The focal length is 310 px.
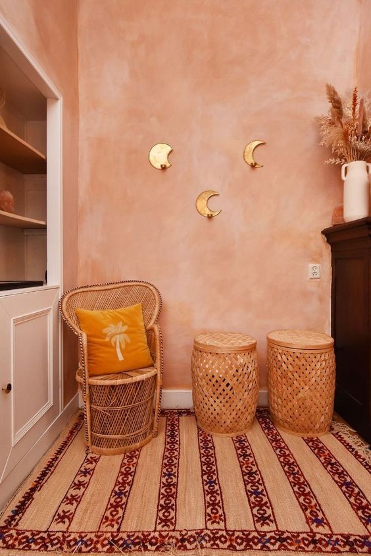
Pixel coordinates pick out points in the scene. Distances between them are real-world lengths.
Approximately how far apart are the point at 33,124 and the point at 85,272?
112 centimetres

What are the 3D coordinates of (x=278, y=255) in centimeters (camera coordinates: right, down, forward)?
(67, -16, 222)

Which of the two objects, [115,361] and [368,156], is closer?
[115,361]

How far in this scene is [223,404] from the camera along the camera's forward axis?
1778 mm

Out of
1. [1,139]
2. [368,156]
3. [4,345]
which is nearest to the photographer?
[4,345]

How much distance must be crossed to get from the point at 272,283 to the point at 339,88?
4.80 ft

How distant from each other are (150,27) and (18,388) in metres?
2.44

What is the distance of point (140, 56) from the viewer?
2.17 m

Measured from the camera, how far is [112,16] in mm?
2160

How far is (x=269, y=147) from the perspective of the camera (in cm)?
220

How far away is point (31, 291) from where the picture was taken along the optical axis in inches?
61.6

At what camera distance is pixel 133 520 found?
120 cm

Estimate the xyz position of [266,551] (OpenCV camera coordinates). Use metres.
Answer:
(0.28, 0.96, 1.08)

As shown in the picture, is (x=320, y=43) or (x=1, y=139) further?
(x=320, y=43)

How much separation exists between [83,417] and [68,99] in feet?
6.89

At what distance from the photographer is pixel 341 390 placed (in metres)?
2.05

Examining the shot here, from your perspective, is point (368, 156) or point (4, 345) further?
point (368, 156)

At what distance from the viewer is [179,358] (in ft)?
7.33

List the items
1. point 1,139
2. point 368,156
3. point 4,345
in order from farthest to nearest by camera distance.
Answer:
point 368,156 > point 1,139 > point 4,345

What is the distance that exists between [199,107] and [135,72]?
0.51 m

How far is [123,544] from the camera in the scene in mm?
1105

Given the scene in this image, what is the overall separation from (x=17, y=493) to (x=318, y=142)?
269 cm

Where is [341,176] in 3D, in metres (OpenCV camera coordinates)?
(1.03, -0.67, 2.04)
